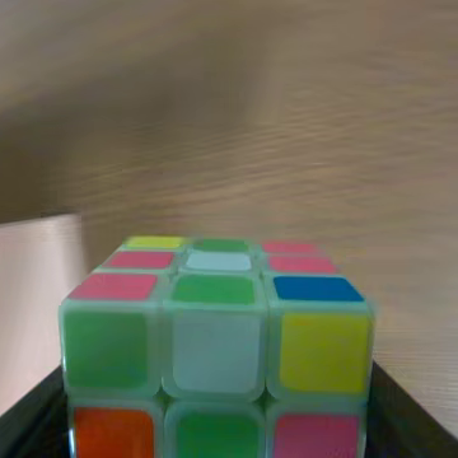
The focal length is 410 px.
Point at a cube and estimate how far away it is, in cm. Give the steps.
Position in the image: (213, 316)
Endpoints: (211, 399), (215, 275)
Apparent size = sqrt((215 - 211)^2 + (399 - 275)^2) = 124 px
True size: about 2.3 cm
Depth = focal length * true size / apparent size = 410 * 2.3 / 124 = 7.6 cm
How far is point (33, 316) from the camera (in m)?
0.274
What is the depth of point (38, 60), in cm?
27.9
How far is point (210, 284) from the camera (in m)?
0.081
